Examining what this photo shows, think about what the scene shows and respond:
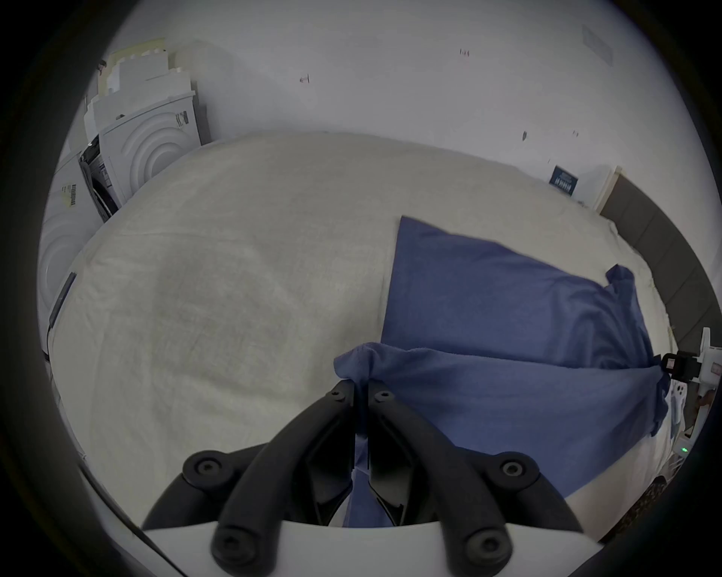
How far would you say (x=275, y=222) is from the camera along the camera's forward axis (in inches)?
10.49

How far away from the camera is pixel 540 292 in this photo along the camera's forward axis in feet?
0.713

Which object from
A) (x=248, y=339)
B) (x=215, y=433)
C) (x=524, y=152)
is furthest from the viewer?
(x=524, y=152)

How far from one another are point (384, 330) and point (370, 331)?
0.012m

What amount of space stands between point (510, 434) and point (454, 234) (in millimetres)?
245

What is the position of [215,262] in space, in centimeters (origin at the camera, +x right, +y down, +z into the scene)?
(-17.6, -3.2, 21.8)

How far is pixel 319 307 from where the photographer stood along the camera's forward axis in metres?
0.191

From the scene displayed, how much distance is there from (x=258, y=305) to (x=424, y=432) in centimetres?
17.8

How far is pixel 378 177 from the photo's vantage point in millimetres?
375

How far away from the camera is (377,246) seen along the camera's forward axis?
0.243 meters

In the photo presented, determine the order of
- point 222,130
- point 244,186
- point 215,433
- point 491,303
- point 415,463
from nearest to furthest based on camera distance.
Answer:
point 415,463, point 215,433, point 491,303, point 244,186, point 222,130

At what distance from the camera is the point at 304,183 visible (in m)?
0.342

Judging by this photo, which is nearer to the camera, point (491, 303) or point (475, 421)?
point (475, 421)

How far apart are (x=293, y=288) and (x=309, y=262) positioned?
0.124 ft

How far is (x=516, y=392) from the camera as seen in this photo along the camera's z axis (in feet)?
0.468

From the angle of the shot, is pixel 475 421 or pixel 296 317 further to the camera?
pixel 296 317

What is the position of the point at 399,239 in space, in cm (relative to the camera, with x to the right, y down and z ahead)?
(4.7, -6.1, 25.1)

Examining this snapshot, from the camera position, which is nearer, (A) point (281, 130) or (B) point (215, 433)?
(B) point (215, 433)

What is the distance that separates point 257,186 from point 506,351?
0.452 meters

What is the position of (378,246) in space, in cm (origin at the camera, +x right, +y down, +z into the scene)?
(1.9, -5.0, 24.3)

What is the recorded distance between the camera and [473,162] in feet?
1.937

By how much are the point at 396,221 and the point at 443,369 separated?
203 mm

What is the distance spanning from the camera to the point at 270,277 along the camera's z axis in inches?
8.24
